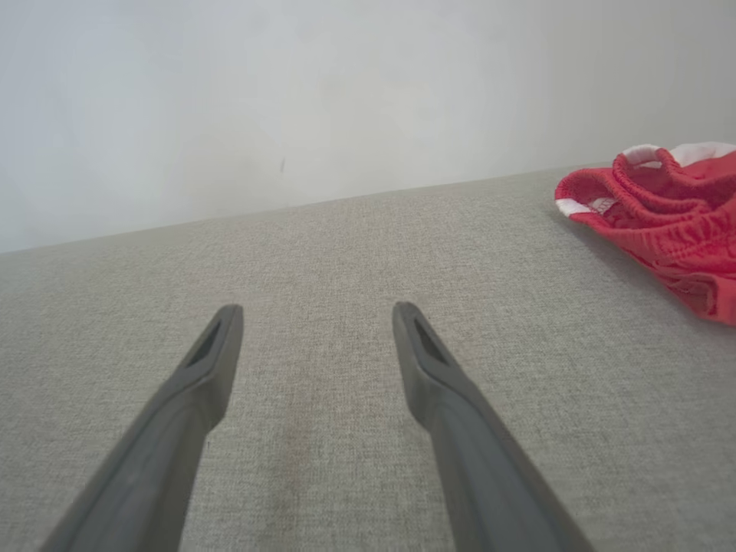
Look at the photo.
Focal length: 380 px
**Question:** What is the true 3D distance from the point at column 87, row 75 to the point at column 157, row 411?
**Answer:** distance from the point at column 87, row 75 to the point at column 157, row 411 is roughly 55.0 cm

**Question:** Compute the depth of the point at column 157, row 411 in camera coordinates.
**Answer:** The point at column 157, row 411 has a depth from the camera of 6.8 cm.

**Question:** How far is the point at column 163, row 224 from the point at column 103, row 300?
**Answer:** The distance separating the point at column 163, row 224 and the point at column 103, row 300 is roughly 32.8 cm.

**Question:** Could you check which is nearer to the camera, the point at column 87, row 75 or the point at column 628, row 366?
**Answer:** Between the point at column 87, row 75 and the point at column 628, row 366, the one that comes first in depth is the point at column 628, row 366.

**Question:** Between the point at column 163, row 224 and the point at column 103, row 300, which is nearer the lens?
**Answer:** For the point at column 103, row 300 versus the point at column 163, row 224, closer to the camera is the point at column 103, row 300.

